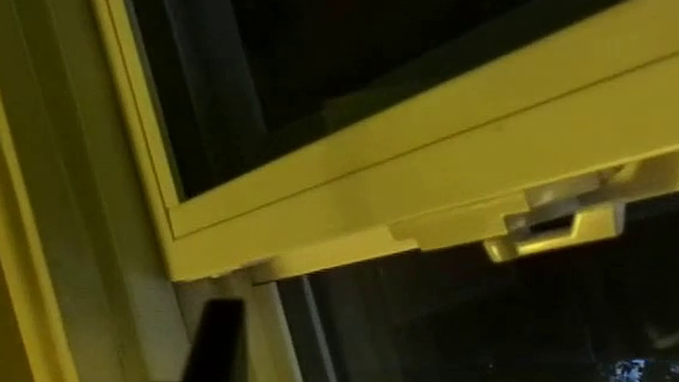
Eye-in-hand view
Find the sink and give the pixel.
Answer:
no sink in this image
